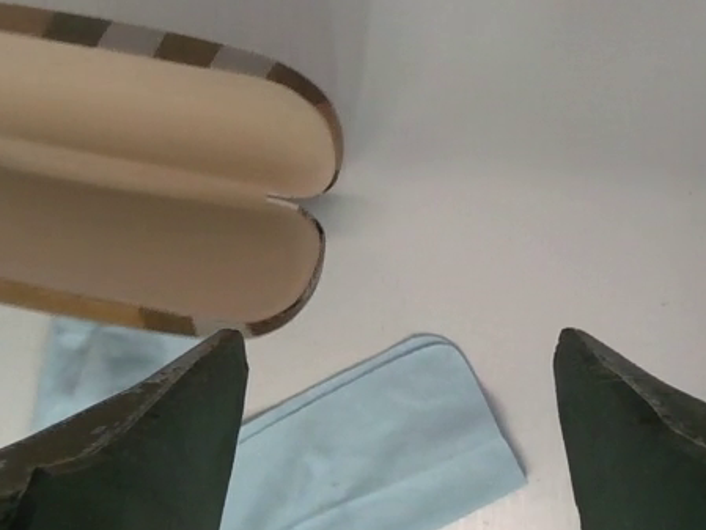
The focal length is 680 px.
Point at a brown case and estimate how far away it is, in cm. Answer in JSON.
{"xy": [99, 208], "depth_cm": 22.7}
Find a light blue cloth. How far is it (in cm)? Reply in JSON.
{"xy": [376, 456], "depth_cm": 24.7}
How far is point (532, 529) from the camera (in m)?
0.248
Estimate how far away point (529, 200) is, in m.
0.236
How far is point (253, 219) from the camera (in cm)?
23.0
